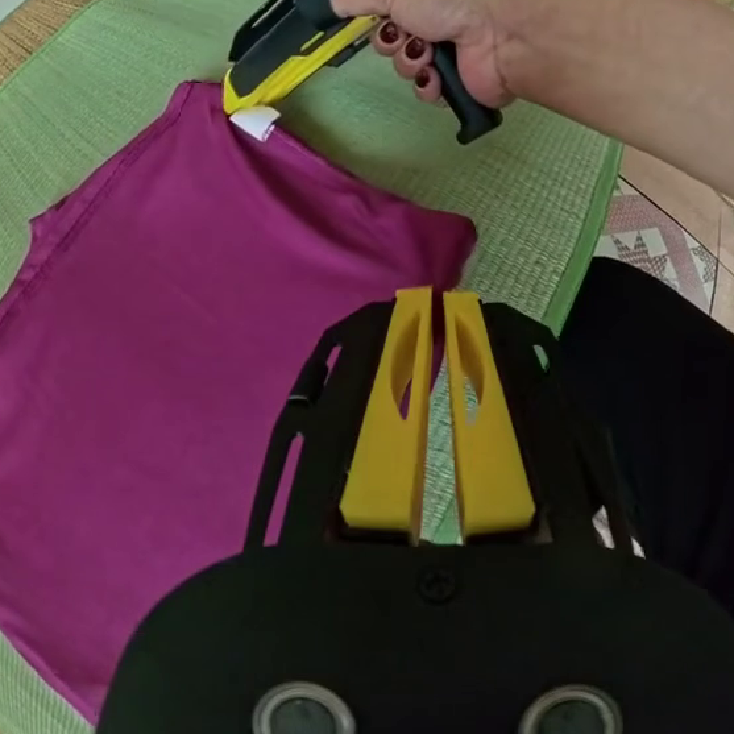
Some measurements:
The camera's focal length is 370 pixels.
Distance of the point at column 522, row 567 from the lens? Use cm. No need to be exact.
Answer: Approximately 5 centimetres.
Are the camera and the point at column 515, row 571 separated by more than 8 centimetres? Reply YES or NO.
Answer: NO
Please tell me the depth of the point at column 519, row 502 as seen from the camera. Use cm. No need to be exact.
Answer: About 6 centimetres.
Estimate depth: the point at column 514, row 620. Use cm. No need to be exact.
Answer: Somewhere near 5 centimetres.
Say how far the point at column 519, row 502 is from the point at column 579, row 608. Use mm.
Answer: approx 24 millimetres
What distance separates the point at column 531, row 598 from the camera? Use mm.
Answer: 47 millimetres or so.
